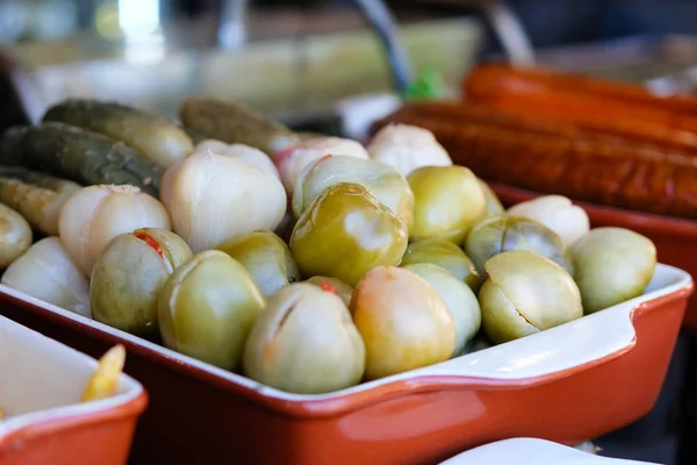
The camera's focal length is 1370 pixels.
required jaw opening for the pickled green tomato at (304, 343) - 4.6 cm.
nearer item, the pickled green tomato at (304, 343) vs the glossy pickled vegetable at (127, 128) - The pickled green tomato.
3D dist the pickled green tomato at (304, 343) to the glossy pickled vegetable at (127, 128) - 24.7 cm.
